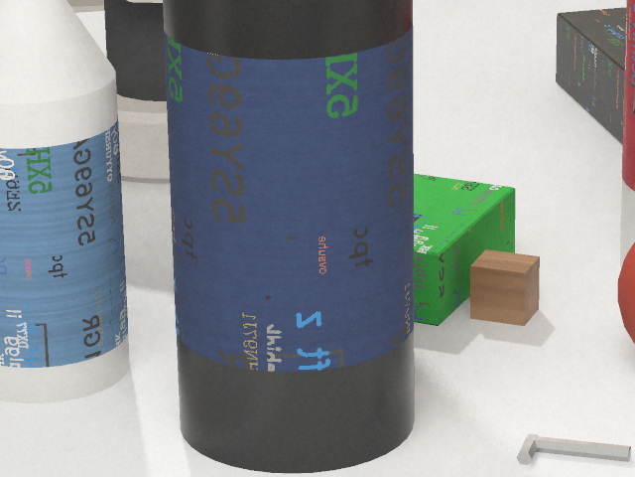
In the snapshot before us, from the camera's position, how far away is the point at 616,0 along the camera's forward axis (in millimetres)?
1478

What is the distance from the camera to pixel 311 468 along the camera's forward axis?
908 millimetres

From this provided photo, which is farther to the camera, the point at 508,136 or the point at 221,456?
the point at 508,136

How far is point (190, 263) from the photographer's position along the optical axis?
89.9 cm

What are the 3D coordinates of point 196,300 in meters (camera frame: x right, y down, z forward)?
(-0.043, 0.022, 0.902)

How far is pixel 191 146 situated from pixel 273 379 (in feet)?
0.288

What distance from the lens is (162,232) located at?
1137 millimetres

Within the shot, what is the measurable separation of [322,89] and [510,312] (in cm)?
20.5

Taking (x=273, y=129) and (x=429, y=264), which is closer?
(x=273, y=129)

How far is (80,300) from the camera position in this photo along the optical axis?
959 mm

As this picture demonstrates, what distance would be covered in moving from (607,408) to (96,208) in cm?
20.7

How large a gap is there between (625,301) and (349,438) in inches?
5.19

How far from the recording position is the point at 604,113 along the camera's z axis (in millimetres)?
1258

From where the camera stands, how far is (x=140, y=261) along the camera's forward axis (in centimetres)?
110.4

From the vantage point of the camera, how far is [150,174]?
3.911ft

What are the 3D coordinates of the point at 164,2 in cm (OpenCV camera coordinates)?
(-5.3, -8.2, 88.2)

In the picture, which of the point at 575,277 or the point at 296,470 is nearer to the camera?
the point at 296,470

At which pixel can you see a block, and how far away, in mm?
[504,287], 1027 mm
